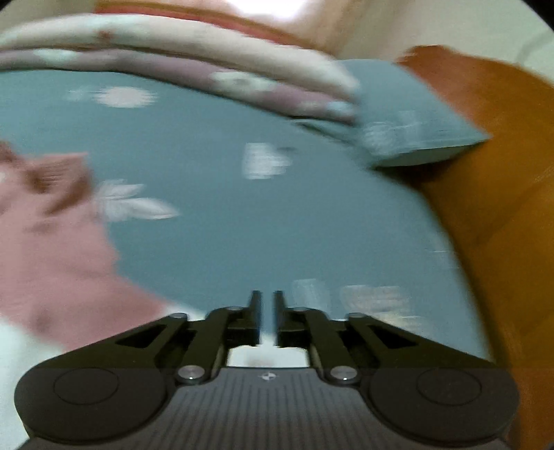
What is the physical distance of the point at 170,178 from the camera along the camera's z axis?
0.361 m

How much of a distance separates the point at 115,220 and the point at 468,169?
2.669 feet

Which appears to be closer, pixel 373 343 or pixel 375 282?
pixel 373 343

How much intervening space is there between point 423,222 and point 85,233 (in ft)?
2.325

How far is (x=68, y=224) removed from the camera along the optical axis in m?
0.238

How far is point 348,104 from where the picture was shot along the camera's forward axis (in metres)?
0.712

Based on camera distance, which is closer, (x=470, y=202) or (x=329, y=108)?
(x=470, y=202)

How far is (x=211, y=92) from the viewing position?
0.659 meters

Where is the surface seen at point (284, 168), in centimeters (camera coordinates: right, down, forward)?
(3.3, -14.0, 49.7)

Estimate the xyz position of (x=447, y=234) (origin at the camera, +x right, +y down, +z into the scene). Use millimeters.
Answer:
(488, -13, 581)

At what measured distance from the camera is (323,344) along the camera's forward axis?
0.072 meters

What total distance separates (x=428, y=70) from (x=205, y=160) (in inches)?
43.90

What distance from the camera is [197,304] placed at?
252 mm

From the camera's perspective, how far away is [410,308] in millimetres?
363

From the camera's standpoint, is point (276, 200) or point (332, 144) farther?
point (332, 144)

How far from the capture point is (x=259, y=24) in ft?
5.005

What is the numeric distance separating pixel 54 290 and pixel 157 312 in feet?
0.360
